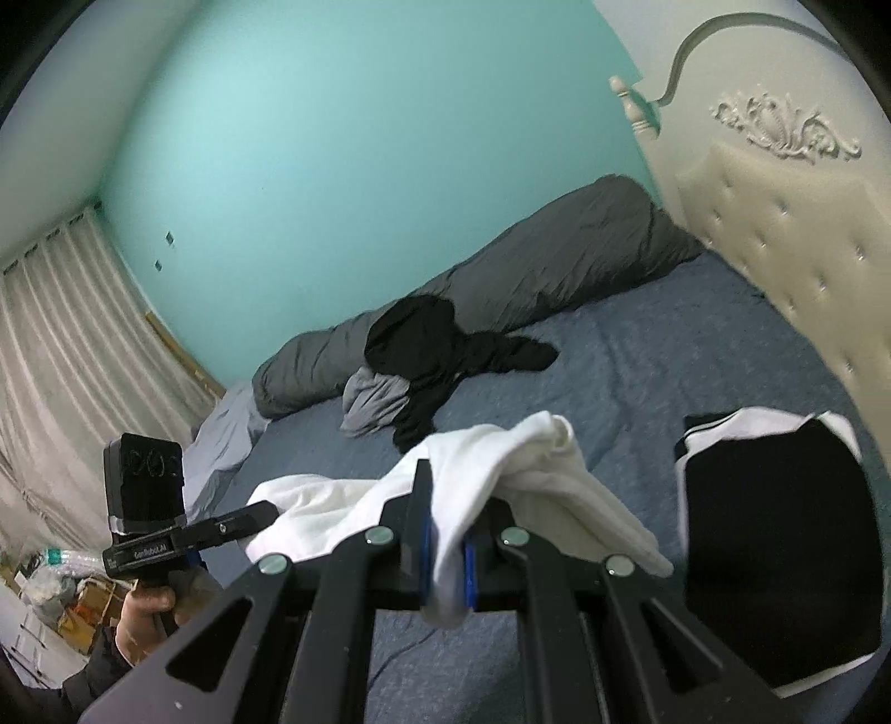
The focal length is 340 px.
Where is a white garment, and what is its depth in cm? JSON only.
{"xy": [533, 463], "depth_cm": 10.9}
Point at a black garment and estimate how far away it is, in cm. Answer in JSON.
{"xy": [416, 340], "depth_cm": 102.0}
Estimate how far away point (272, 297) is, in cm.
138.5
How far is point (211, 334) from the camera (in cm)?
157.4
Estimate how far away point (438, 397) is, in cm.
92.6
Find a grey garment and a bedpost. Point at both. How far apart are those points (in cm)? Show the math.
Grey garment: at (376, 398), depth ≈ 99.0 cm
Bedpost: at (657, 159), depth ≈ 73.6 cm
Difference in the image plane ≈ 111.9 cm
Depth difference = 99.0 - 73.6 = 25.4 cm
Straight-line distance = √(difference in the image plane² + depth difference²) = √(111.9² + 25.4²) = 114.7 cm
